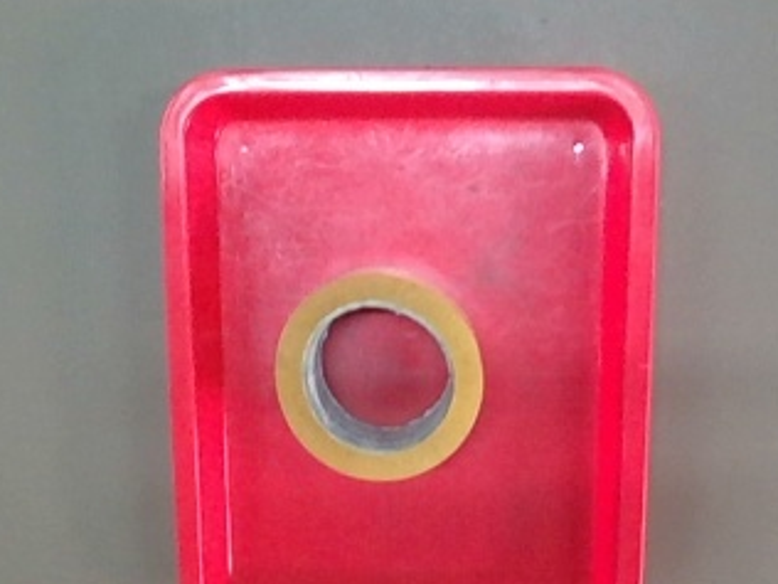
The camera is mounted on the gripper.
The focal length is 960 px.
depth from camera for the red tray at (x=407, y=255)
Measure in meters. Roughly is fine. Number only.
0.54

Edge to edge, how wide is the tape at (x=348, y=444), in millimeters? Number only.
109

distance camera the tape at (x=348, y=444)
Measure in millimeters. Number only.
512

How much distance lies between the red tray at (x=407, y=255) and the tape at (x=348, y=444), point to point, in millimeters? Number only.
114

